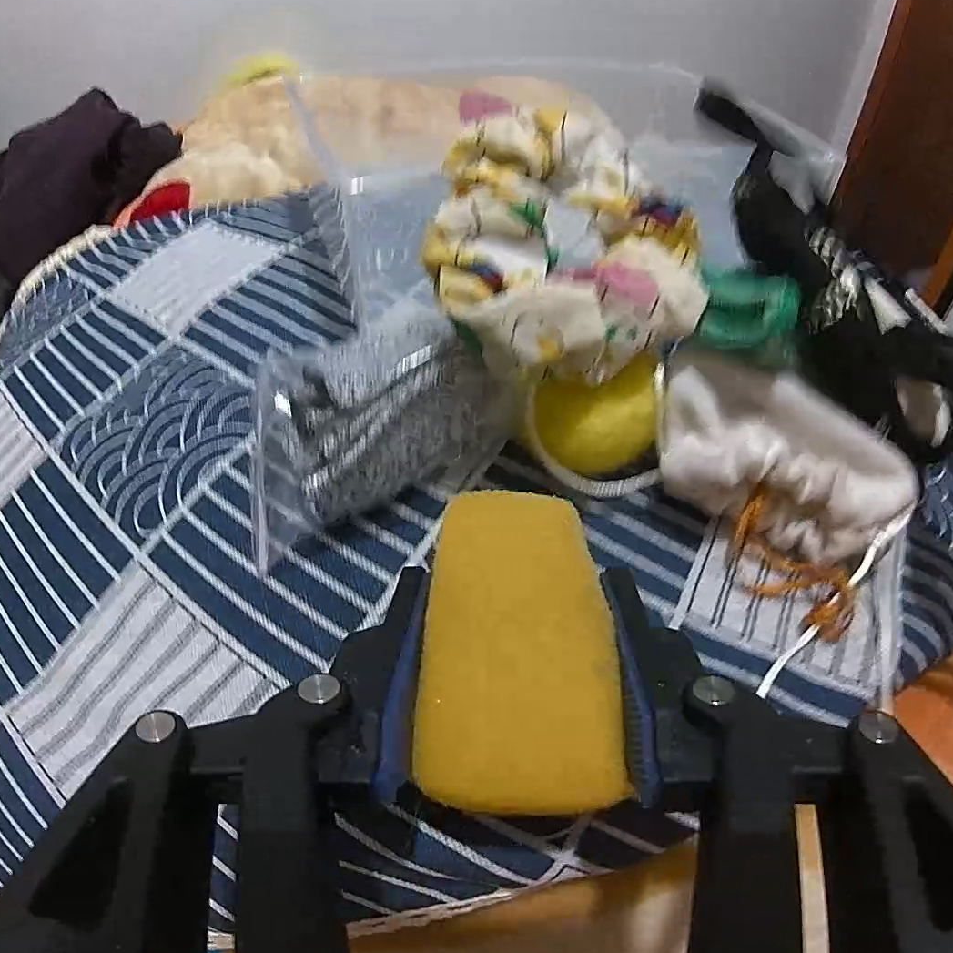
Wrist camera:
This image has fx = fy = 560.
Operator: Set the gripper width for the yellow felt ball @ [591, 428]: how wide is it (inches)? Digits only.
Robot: 1.4
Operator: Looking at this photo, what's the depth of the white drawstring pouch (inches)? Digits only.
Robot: 6.0
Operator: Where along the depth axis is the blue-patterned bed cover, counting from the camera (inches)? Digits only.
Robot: 5.2
